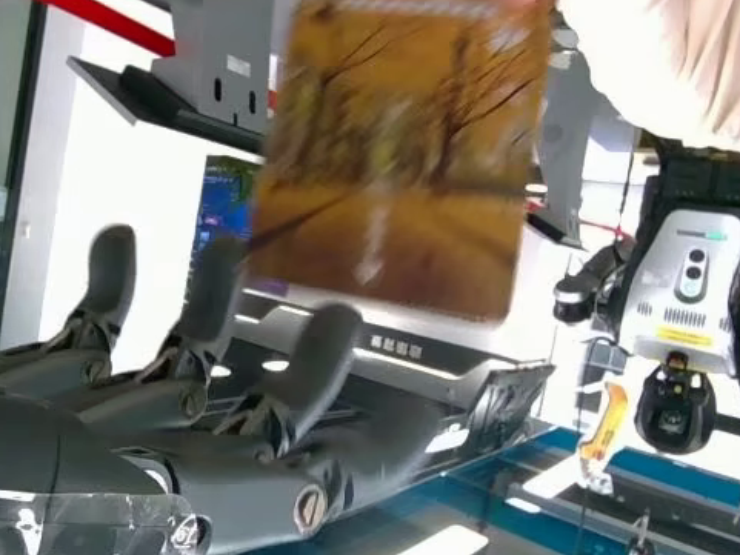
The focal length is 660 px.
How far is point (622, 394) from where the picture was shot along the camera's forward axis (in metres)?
1.764

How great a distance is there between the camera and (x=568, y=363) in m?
5.654

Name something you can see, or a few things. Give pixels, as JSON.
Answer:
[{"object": "card", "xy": [405, 149]}]

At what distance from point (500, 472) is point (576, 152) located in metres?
2.291

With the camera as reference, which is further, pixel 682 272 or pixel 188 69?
pixel 682 272

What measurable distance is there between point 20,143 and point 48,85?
15.11 inches

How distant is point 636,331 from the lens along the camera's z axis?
1.771 meters

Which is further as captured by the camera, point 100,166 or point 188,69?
point 100,166

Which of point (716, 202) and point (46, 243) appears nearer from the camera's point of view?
point (716, 202)

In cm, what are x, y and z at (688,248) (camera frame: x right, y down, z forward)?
(74.5, -7.0, 170.9)

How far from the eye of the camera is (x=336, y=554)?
125.27 inches

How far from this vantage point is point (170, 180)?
362.8cm

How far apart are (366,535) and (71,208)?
7.428ft

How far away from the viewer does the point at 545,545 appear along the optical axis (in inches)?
153.52

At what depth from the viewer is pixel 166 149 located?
11.796 ft

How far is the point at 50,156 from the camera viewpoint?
3186 mm

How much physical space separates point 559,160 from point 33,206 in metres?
2.636

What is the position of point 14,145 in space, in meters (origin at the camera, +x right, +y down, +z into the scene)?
(-1.953, -0.732, 3.381)
